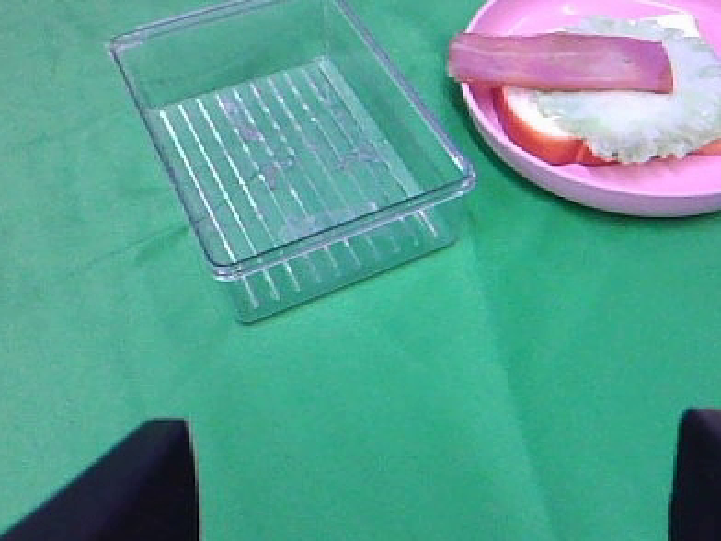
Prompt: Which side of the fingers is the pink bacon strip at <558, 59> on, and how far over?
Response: Just about 78 millimetres to the right.

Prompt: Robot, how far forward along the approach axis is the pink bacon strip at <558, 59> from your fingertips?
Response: Approximately 411 millimetres.

